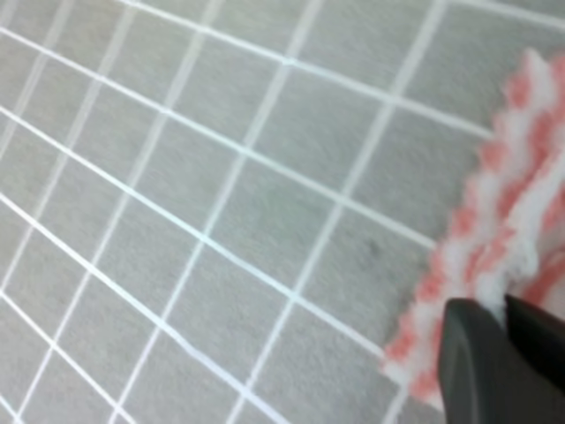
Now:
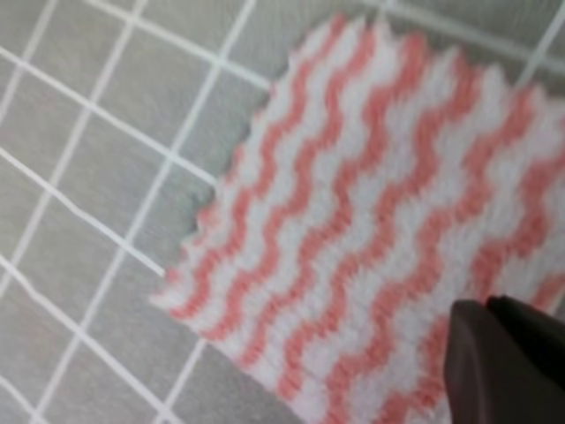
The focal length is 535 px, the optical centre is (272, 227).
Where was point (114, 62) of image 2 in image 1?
[268, 107]
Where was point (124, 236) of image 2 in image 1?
[291, 287]
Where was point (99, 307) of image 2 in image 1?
[265, 366]
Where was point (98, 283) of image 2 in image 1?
[262, 339]
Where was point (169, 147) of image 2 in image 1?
[340, 190]
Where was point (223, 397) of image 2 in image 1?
out of view
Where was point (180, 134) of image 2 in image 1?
[351, 177]
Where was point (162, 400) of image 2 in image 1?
out of view
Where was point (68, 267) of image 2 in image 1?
[225, 322]
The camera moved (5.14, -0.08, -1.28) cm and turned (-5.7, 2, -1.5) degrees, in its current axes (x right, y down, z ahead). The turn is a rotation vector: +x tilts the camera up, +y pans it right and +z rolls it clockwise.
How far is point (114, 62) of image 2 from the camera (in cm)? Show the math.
In image 1: (268, 107)
Lens distortion: small
With the camera's turn undone = (268, 107) rotated by (5.7, -2, 1.5) degrees = (253, 49)
Parallax in x = 253 - 114 = 139 px
Pixels from centre = 253 - 272 = -19 px
Depth = (focal length × move right - pixels from centre × move ahead) / parallax = (535 × 5.14 - (-19) × (-1.28)) / 139 = (2749.9 - 24.32) / 139 = 2725.58 / 139 = 19.6 cm
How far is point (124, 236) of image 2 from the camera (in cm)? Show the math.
In image 1: (291, 287)
Lens distortion: small
With the camera's turn undone = (291, 287) rotated by (5.7, -2, 1.5) degrees = (271, 234)
Parallax in x = 271 - 124 = 147 px
Pixels from centre = 271 - 272 = -1 px
Depth = (focal length × move right - pixels from centre × move ahead) / parallax = (535 × 5.14 - (-1) × (-1.28)) / 147 = (2749.9 - 1.28) / 147 = 2748.62 / 147 = 18.7 cm
